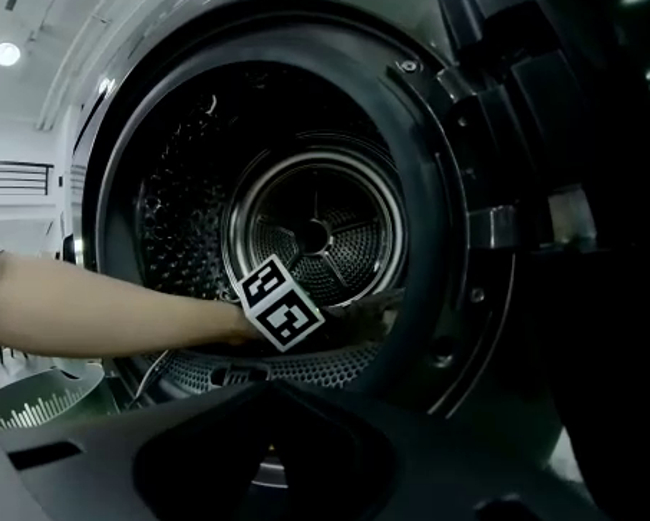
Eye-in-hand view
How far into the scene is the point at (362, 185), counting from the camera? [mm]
586 millimetres
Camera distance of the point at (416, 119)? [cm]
12.0 centimetres
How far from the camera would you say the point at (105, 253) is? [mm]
209 millimetres
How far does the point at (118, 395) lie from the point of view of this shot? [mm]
229 millimetres
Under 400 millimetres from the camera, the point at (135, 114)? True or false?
True
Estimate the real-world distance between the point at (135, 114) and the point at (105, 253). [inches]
7.9 inches
